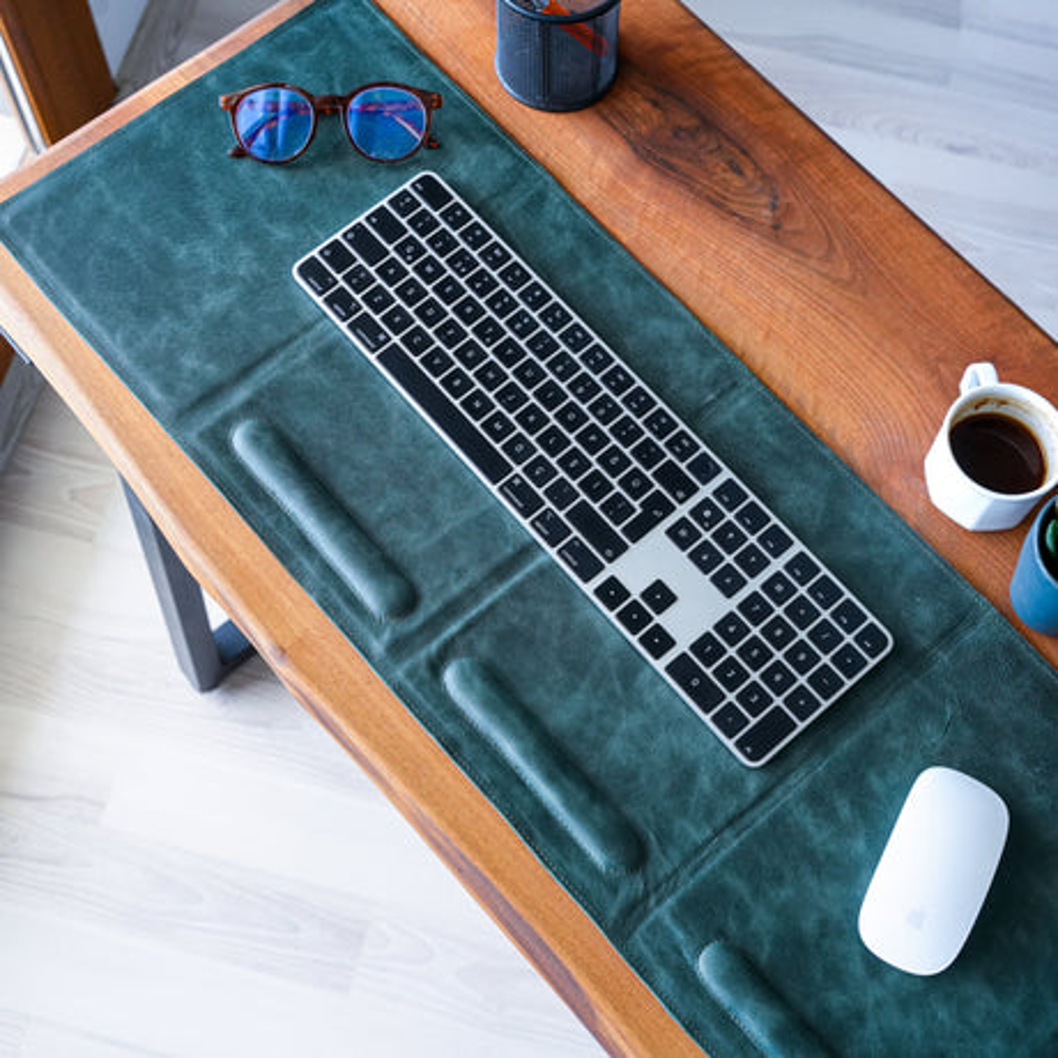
For the eyeglasses at pixel 362,118 versus the apple magic mouse at pixel 934,872, closer to the camera is the apple magic mouse.
In this image, the depth of the blue tinted lens at pixel 274,123 is roughly 1.3 meters.
By my estimate, the eyeglass frame at pixel 332,109 is 1.3 meters from the camera.
The z-distance from the camera to point 546,507 is 1.3 meters.
